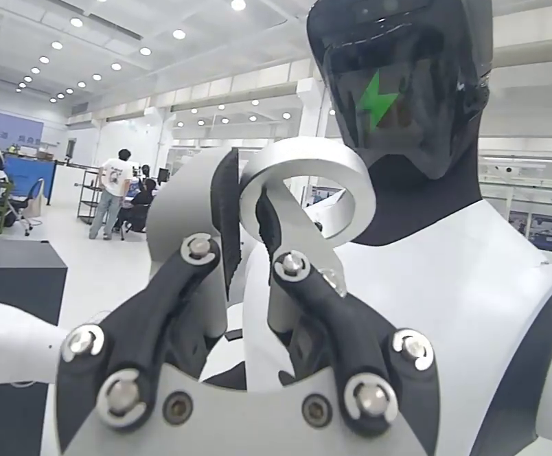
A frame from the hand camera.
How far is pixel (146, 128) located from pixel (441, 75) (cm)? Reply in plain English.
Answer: Around 763.5 cm.
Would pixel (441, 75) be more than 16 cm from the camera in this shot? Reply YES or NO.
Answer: YES
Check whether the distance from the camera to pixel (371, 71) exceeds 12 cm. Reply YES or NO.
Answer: YES
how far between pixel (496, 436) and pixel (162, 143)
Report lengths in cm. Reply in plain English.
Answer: approx 752.4 cm
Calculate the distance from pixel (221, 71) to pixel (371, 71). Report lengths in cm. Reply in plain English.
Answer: My estimate is 742.8 cm.
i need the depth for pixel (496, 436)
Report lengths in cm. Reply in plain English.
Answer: 26.4 cm, roughly.
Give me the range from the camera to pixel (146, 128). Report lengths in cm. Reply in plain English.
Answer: Around 695.6 cm.
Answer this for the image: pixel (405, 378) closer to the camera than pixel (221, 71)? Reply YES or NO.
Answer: YES
